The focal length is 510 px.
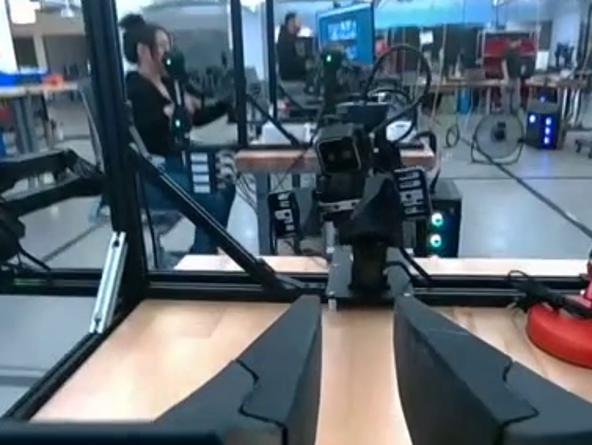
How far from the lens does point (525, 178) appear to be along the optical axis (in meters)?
4.753

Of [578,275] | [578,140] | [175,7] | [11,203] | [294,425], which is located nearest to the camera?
[294,425]

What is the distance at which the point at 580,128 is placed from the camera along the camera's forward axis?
5.602 metres

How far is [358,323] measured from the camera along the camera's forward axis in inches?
27.16

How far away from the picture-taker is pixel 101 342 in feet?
2.210

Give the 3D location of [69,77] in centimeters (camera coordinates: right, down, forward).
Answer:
(-221.9, -142.1, 510.8)

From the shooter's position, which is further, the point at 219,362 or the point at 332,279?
the point at 332,279

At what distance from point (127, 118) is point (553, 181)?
476.3 centimetres

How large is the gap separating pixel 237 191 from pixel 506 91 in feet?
13.880

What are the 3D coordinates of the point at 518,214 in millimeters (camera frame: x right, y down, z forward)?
(1688, -60, 3788)

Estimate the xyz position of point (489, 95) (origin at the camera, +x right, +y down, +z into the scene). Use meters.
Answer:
(2.079, -1.366, 5.418)

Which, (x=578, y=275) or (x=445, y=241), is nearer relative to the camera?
(x=578, y=275)

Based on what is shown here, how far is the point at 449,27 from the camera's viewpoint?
521.6 cm

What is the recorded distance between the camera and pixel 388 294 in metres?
0.719

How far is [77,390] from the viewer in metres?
0.569

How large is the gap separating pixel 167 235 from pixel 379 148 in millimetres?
2449

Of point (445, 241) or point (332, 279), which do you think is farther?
point (445, 241)

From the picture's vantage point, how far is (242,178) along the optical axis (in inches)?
86.21

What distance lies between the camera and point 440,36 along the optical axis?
5.217 meters

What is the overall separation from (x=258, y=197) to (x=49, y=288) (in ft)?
4.661

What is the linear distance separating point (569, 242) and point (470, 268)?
2789 millimetres

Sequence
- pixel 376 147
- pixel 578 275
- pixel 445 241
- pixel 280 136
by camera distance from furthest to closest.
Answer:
1. pixel 445 241
2. pixel 280 136
3. pixel 578 275
4. pixel 376 147

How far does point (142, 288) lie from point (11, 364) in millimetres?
1846
